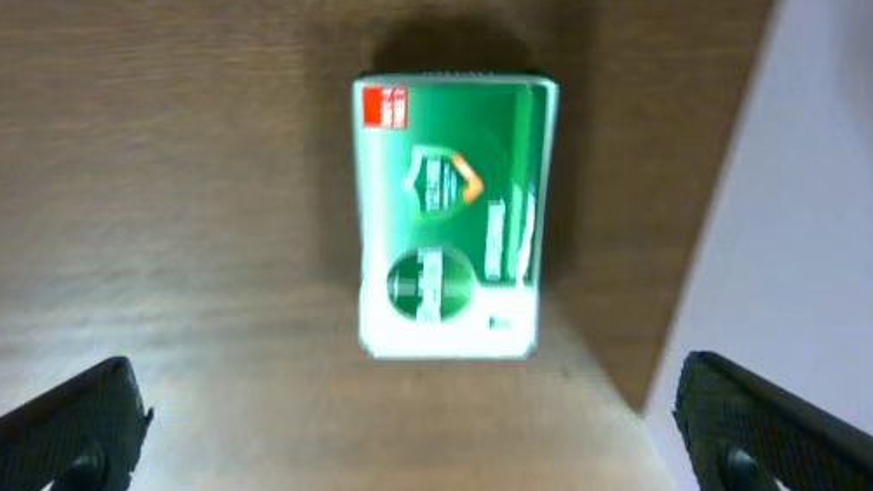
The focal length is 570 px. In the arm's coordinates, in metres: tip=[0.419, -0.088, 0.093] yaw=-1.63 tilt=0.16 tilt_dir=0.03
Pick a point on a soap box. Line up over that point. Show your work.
Soap box: at (450, 213)
Where the gripper would land: (418, 228)
Error right in the picture ≈ 0.009 m
Error up in the picture ≈ 0.006 m
Picture right, in the arm's axes = (cos(yaw), sin(yaw)) = (cos(-1.63), sin(-1.63)) = (-0.059, -0.998)
Picture up, in the arm's axes = (-sin(yaw), cos(yaw)) = (0.998, -0.059)
Move = error right * picture right + error up * picture up = 0.009 * (-0.059, -0.998) + 0.006 * (0.998, -0.059) = (0.005, -0.009) m
Target = tip + move = (0.419, -0.088) + (0.005, -0.009) = (0.424, -0.097) m
Distance to move = sqrt(0.005^2 + (-0.009)^2) = 0.010 m
Lined up before moving (within 0.02 m)? 0.010 < 0.02, so yes
